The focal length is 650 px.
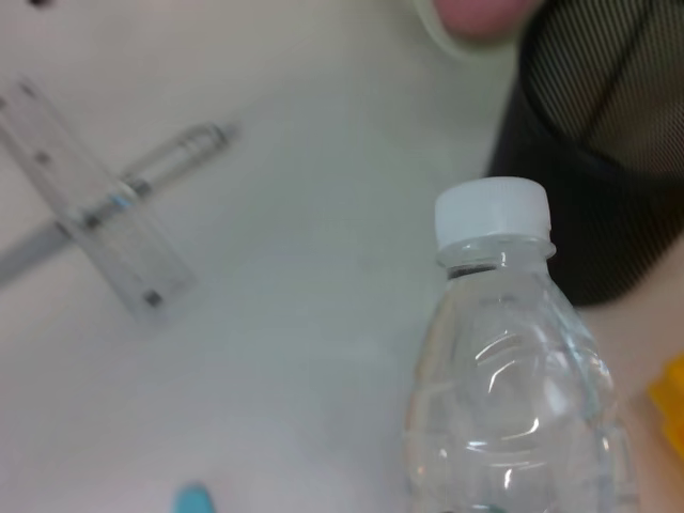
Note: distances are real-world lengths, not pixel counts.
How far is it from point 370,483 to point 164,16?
0.864 ft

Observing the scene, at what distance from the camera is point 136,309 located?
286 millimetres

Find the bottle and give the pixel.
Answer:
[513,363]

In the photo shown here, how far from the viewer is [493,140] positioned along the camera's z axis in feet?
1.04

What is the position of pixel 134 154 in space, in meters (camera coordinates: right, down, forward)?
(-0.105, -0.051, 0.318)

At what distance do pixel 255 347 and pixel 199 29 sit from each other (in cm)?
18.1

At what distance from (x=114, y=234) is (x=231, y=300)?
0.07 meters

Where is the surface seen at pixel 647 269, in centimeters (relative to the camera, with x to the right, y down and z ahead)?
(11.9, 0.5, 26.1)

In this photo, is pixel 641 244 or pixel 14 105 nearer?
pixel 641 244

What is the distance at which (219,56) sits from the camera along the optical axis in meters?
0.34

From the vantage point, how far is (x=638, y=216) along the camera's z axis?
0.21 metres

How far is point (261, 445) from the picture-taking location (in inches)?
10.28

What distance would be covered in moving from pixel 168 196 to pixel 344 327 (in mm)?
107

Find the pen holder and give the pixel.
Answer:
[604,159]

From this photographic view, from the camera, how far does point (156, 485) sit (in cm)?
25.6

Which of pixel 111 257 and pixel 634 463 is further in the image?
pixel 111 257

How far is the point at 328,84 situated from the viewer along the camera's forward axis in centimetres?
33.3

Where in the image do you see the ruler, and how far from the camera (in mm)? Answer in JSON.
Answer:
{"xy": [96, 210], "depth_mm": 303}

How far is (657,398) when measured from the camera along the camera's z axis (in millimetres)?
228

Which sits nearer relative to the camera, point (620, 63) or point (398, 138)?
point (620, 63)
